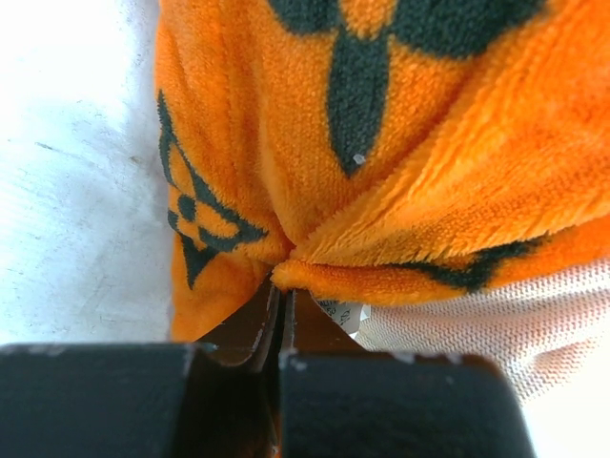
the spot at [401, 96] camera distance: 0.082 m
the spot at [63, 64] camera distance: 0.134 m
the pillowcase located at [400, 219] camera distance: 0.100 m
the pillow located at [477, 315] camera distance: 0.118 m
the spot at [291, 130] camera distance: 0.103 m
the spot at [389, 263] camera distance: 0.118 m
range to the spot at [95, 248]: 0.157 m
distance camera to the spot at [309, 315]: 0.096 m
